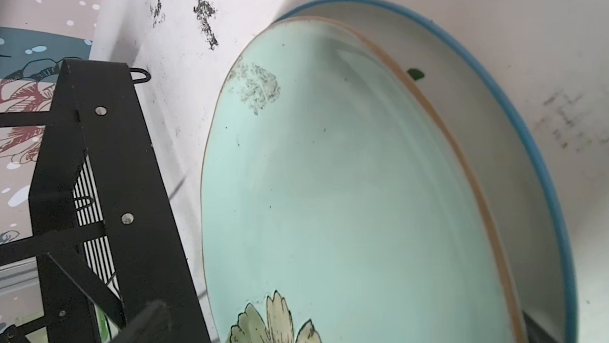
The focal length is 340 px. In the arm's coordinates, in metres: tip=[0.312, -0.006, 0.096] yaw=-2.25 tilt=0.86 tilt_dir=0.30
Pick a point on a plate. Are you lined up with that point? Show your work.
Plate: at (365, 311)
Where the gripper would land if lowered straight down: (454, 238)
Gap right in the image: about -0.013 m
Gap up in the image: about -0.017 m
Image right, in the arm's axes = (cos(yaw), sin(yaw)) = (cos(-2.25), sin(-2.25)) = (-0.628, -0.778)
Image up, in the arm's axes = (-sin(yaw), cos(yaw)) = (0.778, -0.628)
Move = gap right * image right + gap up * image up = -0.013 * (-0.628, -0.778) + (-0.017) * (0.778, -0.628) = (-0.005, 0.021) m
Goal = tip + move = (0.312, -0.006) + (-0.005, 0.021) = (0.307, 0.015) m
Distance to move = sqrt((-0.005)^2 + 0.021^2) = 0.022 m
Lined up (within 0.02 m)? 0.022 >= 0.02, so no
